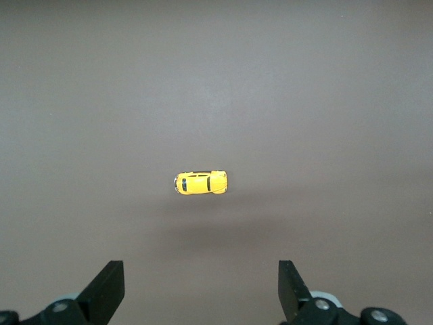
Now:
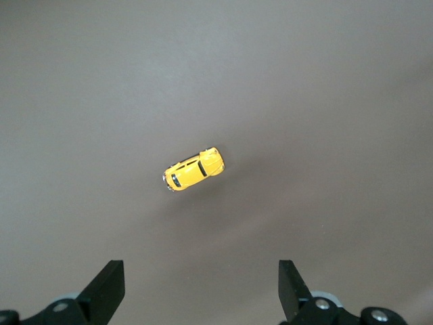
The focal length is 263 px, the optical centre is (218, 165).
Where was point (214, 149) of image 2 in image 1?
[224, 172]
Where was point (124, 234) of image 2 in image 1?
[122, 212]
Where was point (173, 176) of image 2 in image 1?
[183, 180]
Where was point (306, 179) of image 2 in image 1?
[287, 227]
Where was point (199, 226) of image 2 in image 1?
[186, 231]
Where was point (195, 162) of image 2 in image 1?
[206, 176]
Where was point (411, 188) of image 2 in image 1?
[373, 271]
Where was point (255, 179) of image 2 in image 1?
[247, 210]
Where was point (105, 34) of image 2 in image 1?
[178, 57]
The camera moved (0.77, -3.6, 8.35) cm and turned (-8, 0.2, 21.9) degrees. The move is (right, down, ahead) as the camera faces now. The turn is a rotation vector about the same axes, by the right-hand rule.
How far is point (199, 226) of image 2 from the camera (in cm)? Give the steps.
In image 1: (186, 231)
Lens distortion: small
Without the rotation = (186, 231) rotated by (8, -0.2, -21.9) degrees = (205, 201)
Parallax in y = 201 - 226 = -25 px
Pixels from centre = 201 - 165 = 36 px
Depth = (focal length × move down - pixels from centre × move ahead) / parallax = (263 × (-3.6) - 36 × 8.35) / (-25) = (-946.8 - 300.6) / (-25) = -1247.4 / (-25) = 49.9 cm
